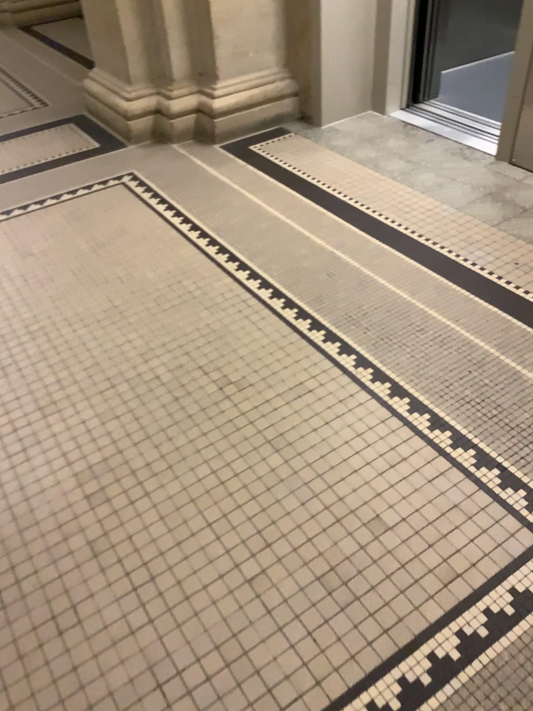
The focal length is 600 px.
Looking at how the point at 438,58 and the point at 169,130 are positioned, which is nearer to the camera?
the point at 169,130

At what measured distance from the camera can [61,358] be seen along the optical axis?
1991 millimetres

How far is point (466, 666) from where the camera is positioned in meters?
1.18

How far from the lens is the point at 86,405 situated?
181cm

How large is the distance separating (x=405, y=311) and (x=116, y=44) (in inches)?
90.4

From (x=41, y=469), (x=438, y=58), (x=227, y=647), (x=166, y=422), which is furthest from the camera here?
(x=438, y=58)

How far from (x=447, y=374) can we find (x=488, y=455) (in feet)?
1.06

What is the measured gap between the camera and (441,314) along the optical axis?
2047 mm

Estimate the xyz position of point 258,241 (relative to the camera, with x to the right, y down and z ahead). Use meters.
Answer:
(-0.03, -0.44, 2.48)

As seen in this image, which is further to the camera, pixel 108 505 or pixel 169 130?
pixel 169 130

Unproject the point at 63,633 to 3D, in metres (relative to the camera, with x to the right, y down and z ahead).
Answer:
(-0.44, 0.62, 1.29)

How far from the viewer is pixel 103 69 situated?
11.4 feet

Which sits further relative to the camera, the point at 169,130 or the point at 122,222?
the point at 169,130

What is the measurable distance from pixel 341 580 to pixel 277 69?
9.64 feet

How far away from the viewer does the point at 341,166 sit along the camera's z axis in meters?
3.02

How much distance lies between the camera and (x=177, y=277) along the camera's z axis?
2.32 metres

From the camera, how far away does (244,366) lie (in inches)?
74.9

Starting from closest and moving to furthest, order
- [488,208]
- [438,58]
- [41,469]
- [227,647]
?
[227,647], [41,469], [488,208], [438,58]

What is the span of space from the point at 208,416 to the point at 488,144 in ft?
7.57

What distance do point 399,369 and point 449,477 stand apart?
1.38 feet

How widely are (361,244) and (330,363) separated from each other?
73cm

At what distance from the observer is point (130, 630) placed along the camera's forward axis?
4.20ft

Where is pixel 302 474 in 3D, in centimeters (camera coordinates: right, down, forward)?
(10, 33, 156)
